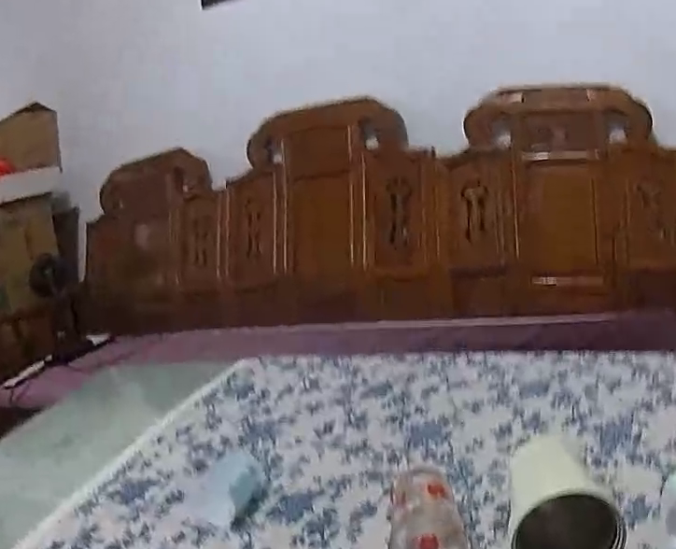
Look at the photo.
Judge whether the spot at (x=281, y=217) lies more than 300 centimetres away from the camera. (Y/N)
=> N
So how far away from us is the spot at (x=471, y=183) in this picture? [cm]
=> Roughly 160.8 centimetres.
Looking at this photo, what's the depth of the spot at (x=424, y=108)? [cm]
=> Its depth is about 168.3 centimetres.
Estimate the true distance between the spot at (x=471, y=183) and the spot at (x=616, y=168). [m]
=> I get 0.413 metres.
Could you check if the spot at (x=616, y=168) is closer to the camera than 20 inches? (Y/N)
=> N
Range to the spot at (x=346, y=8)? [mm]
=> About 1723 millimetres from the camera.
